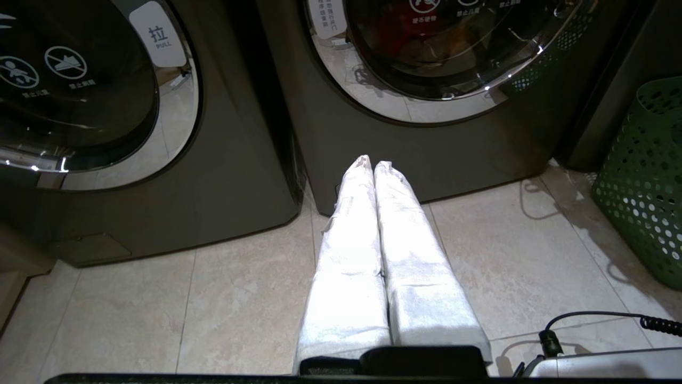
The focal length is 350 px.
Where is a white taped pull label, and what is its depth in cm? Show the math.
Pixel: (150, 20)
Edges: (144, 45), (174, 28)
Size in pixels = sqrt((174 - 144)^2 + (45 - 28)^2) = 34 px
Real size: about 5.7 cm
Distance = focal length * real size / size in pixels = 350 * 5.7 / 34 = 58.7 cm
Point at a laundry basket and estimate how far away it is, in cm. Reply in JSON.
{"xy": [638, 184], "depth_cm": 75.5}
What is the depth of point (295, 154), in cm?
98.2
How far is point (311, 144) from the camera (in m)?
0.787
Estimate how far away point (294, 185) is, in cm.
99.5
